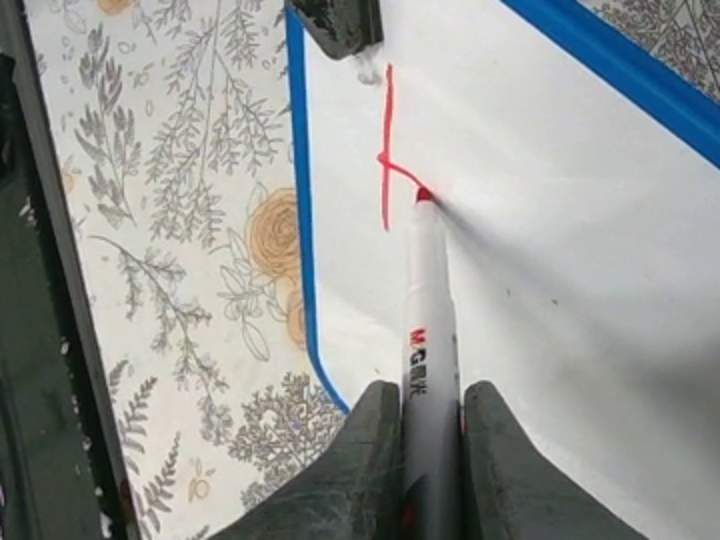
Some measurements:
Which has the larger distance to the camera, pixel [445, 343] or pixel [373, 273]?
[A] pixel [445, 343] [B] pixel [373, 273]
B

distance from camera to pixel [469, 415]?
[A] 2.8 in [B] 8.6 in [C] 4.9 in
C

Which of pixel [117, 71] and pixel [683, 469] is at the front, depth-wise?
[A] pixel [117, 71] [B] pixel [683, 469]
B

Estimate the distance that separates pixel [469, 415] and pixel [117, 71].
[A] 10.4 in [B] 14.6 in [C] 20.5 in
B

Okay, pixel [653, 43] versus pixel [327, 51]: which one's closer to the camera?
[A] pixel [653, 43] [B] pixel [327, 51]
B

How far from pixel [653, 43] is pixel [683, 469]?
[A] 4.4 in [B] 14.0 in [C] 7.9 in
C

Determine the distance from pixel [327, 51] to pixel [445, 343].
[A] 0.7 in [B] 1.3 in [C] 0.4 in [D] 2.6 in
D

